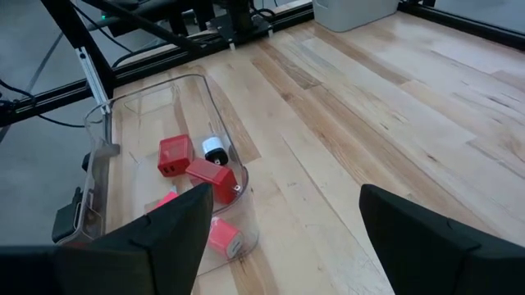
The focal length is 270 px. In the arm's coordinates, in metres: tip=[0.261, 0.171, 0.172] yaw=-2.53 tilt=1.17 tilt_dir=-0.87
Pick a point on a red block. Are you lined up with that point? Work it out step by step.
Red block: at (175, 147)
Where the gripper would land, going straight down: below the image
Error right in the image ≈ -0.172 m
Error up in the image ≈ 0.217 m
Image right, in the arm's axes = (cos(yaw), sin(yaw)) = (cos(-2.53), sin(-2.53)) = (-0.819, -0.574)
Image up, in the arm's axes = (-sin(yaw), cos(yaw)) = (0.574, -0.819)
Move = error right * image right + error up * image up = -0.172 * (-0.819, -0.574) + 0.217 * (0.574, -0.819) = (0.265, -0.079) m
Goal = tip + move = (0.261, 0.171) + (0.265, -0.079) = (0.526, 0.092) m
Distance to move = sqrt(0.265^2 + (-0.079)^2) = 0.277 m
Lined up (within 0.02 m)? 0.277 >= 0.02, so no
